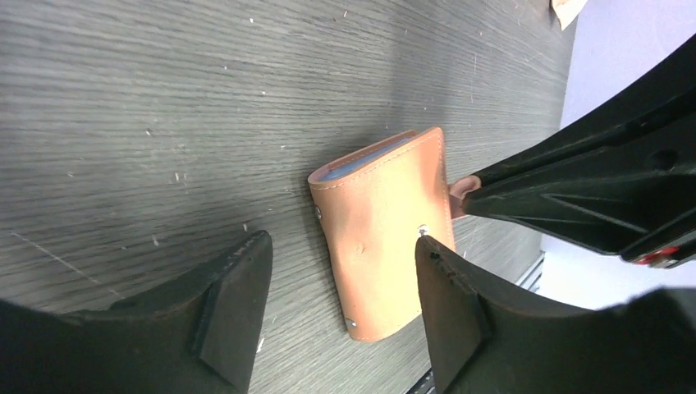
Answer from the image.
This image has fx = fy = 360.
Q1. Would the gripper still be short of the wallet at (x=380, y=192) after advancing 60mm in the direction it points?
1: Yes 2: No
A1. 2

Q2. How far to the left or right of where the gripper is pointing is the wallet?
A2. Right: 18mm.

